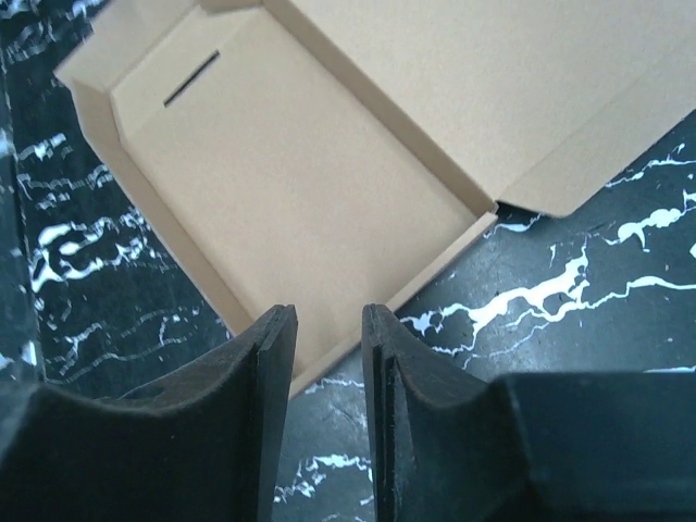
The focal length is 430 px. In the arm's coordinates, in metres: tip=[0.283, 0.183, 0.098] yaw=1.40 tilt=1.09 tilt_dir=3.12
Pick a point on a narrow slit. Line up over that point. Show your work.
Narrow slit: pixel (207, 64)
Going straight down, the gripper lands at: (369, 324)
Gap right in the image ≈ -0.103 m
Gap up in the image ≈ 0.166 m
Image right, in the arm's axes = (cos(yaw), sin(yaw)) = (cos(1.40), sin(1.40)) = (0.170, 0.985)
Image up, in the arm's axes = (-sin(yaw), cos(yaw)) = (-0.985, 0.170)
Move = gap right × image right + gap up × image up = -0.103 × (0.170, 0.985) + 0.166 × (-0.985, 0.170) = (-0.181, -0.073) m
New position = tip + move = (0.283, 0.183) + (-0.181, -0.073) = (0.102, 0.110) m
Distance to move = √((-0.181)² + (-0.073)²) = 0.195 m
Already lined up (within 0.02 m)? 0.195 ≥ 0.02, so no
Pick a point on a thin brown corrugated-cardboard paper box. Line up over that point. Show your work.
Thin brown corrugated-cardboard paper box: pixel (315, 151)
Going straight down, the gripper lands at: (369, 324)
Gap right in the image ≈ -0.029 m
Gap up in the image ≈ 0.098 m
Image right, in the arm's axes = (cos(yaw), sin(yaw)) = (cos(1.40), sin(1.40)) = (0.170, 0.985)
Image up, in the arm's axes = (-sin(yaw), cos(yaw)) = (-0.985, 0.170)
Move = gap right × image right + gap up × image up = -0.029 × (0.170, 0.985) + 0.098 × (-0.985, 0.170) = (-0.101, -0.012) m
New position = tip + move = (0.283, 0.183) + (-0.101, -0.012) = (0.182, 0.171) m
Distance to move = √((-0.101)² + (-0.012)²) = 0.102 m
Already lined up (within 0.02 m)? 0.102 ≥ 0.02, so no
